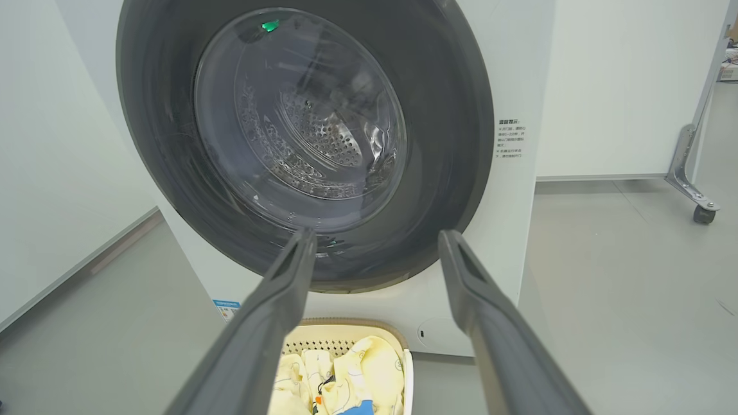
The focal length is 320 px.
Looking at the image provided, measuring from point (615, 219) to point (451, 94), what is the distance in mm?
852

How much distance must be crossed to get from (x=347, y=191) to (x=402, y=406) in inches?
11.53

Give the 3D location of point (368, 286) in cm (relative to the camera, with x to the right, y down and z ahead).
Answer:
(-0.3, 11.5, 46.5)

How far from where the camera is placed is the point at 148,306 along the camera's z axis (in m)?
0.769

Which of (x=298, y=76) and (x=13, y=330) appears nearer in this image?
(x=298, y=76)

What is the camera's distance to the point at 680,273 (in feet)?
2.273

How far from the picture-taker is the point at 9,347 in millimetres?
691

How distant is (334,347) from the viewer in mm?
543

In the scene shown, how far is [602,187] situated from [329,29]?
1078 mm

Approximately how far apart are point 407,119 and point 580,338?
55.4 cm

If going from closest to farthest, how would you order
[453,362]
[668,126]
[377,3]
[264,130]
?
[377,3], [264,130], [453,362], [668,126]

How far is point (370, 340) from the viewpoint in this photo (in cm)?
51.1

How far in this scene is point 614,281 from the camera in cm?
69.9

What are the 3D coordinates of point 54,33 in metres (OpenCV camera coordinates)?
(-0.731, -0.405, 0.680)

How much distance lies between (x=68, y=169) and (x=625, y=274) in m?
1.337

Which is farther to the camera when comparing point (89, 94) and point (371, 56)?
point (89, 94)

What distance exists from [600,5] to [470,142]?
2.432 feet

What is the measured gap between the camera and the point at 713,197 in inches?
35.68

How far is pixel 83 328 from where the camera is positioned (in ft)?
2.394

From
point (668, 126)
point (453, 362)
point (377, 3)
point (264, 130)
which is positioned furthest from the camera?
point (668, 126)

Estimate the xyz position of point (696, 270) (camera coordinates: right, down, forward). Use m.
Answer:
(0.730, 0.140, 0.693)

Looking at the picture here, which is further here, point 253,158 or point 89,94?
point 89,94

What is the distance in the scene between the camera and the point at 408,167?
37.6 centimetres
